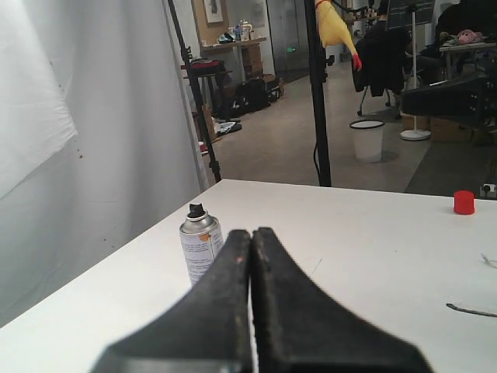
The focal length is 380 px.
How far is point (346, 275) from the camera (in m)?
0.60
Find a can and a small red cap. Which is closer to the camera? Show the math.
Can: pixel (200, 250), depth ~ 53.4 cm
Small red cap: pixel (463, 202), depth ~ 71.6 cm
Comparison: 53.4 < 71.6
Closer to the camera: can
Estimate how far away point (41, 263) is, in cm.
98.1
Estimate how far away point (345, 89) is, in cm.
578.3
